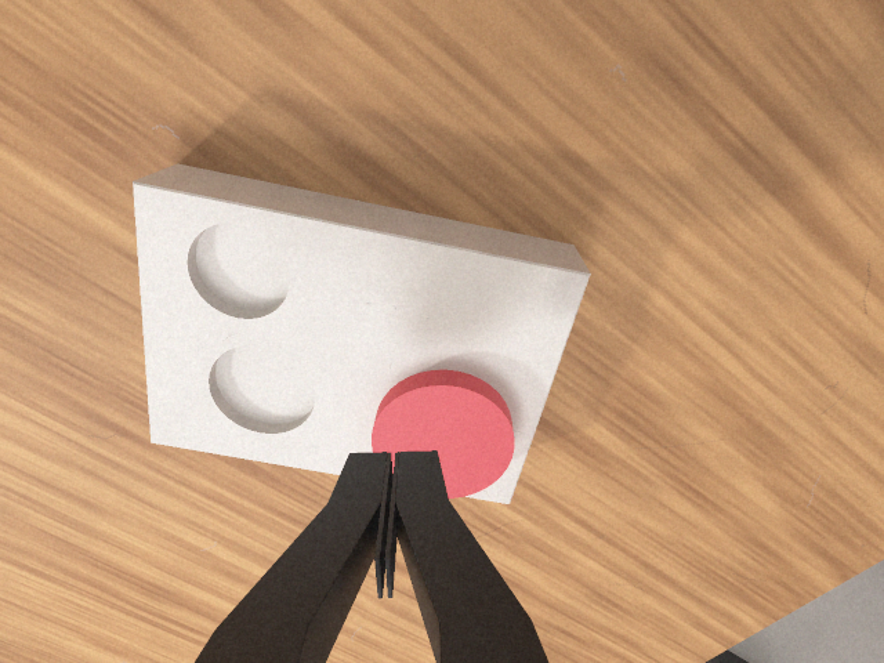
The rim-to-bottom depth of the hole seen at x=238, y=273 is 0.2 inches.
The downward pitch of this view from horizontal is 62°.
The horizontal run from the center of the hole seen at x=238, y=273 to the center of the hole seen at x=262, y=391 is 1.5 inches.
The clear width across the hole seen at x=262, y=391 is 1.2 inches.
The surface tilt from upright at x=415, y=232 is 1°.
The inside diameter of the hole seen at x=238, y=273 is 1.1 inches.
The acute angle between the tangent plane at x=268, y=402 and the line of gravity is 90°.
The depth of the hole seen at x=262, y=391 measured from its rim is 0.2 inches.
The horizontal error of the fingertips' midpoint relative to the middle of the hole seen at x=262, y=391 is 1.7 inches.
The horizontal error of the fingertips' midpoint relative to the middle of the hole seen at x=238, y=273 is 2.2 inches.
